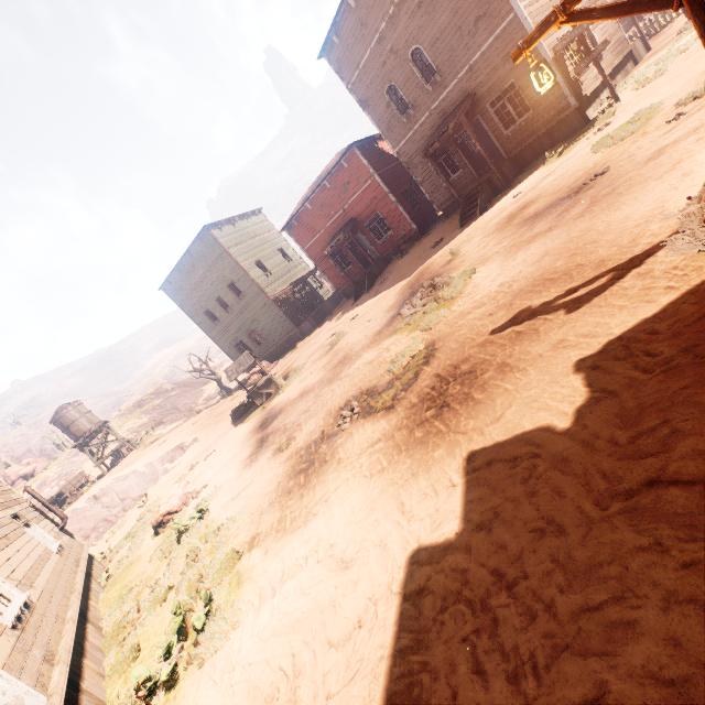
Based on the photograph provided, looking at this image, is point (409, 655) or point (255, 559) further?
point (255, 559)

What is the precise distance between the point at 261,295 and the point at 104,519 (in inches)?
680

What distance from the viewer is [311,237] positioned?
1006 inches

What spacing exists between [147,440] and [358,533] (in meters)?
34.0

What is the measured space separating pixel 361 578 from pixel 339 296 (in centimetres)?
2935

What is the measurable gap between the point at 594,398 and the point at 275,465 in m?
6.88

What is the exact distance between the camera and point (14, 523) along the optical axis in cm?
916

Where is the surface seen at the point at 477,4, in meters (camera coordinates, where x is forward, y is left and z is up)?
(13.48, -4.78, 13.29)

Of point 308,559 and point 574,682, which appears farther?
point 308,559

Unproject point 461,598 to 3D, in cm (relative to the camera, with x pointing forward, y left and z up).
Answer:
(272, -84, -190)

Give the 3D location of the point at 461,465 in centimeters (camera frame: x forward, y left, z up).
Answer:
(390, -120, -125)

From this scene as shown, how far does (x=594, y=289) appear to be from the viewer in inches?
189

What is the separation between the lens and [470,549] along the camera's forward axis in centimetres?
301

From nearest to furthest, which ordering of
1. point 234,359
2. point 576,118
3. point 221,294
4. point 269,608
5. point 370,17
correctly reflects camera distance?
point 269,608 < point 576,118 < point 370,17 < point 221,294 < point 234,359

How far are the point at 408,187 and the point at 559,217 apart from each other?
17219mm

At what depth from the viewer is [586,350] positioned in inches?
155

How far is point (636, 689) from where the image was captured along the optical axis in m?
1.74

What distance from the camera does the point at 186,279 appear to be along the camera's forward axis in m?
29.4

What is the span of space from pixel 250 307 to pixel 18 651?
25.8m

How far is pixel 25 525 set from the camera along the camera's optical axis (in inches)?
395

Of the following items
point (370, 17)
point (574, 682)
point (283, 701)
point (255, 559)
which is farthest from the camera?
point (370, 17)

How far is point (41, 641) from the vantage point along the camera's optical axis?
5066 millimetres

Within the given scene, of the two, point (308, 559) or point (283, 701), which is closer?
point (283, 701)
